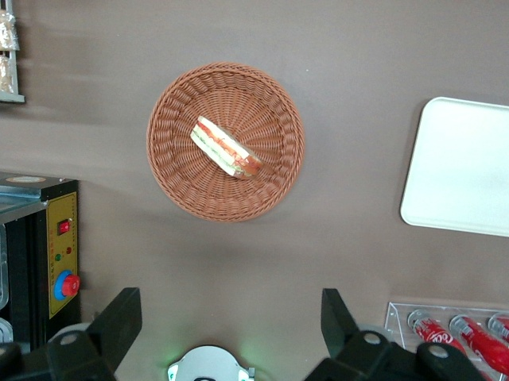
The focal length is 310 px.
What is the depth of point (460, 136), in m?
0.625
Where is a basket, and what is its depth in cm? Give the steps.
Location: (171, 170)
Endpoints: (169, 86), (282, 198)
Apparent size = √((282 - 169)² + (198 - 86)²) = 159 px
True size ≈ 29.2 cm
Distance = focal length × true size / apparent size = 310 × 29.2 / 159 = 56.9 cm
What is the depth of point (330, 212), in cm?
65.5
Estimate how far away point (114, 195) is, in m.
0.640
